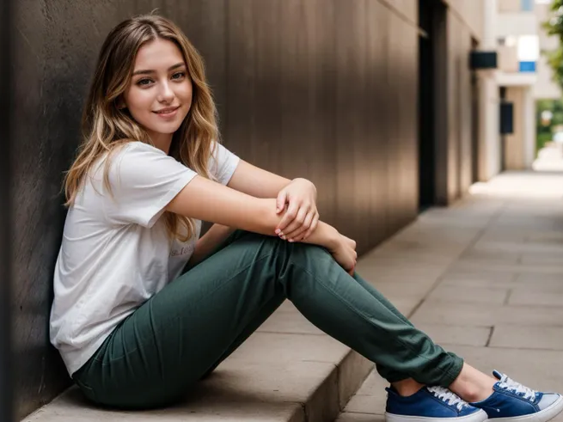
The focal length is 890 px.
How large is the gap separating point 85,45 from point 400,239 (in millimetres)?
6383

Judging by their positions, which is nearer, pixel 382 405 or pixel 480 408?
pixel 480 408

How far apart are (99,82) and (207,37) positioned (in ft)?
5.71

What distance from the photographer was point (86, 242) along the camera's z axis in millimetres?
2696

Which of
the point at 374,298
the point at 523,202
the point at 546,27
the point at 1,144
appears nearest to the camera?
the point at 1,144

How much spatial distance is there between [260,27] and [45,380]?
2.94m

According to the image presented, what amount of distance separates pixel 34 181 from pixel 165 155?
47cm

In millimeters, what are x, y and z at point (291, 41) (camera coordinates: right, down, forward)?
(68, -1108, 5816)

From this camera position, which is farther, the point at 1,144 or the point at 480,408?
the point at 480,408

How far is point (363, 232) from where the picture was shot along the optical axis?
774cm

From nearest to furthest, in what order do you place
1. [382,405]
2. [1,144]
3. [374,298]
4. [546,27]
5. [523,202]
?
[1,144], [374,298], [382,405], [546,27], [523,202]

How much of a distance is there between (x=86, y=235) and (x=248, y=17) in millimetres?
2648

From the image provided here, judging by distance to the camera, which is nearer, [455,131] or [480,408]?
[480,408]

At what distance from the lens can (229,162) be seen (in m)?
3.21

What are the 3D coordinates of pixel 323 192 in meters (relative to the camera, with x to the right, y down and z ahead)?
(0.31, -0.13, 6.52)

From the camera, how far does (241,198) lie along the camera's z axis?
8.74ft

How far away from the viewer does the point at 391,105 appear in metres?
9.20

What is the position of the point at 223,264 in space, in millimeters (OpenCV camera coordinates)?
(-169, 156, 2604)

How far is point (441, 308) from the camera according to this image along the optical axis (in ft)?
17.4

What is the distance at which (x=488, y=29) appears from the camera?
2000cm

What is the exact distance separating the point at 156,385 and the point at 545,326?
278 cm

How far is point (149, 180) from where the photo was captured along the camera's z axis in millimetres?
2603

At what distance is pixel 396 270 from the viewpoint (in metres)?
6.86
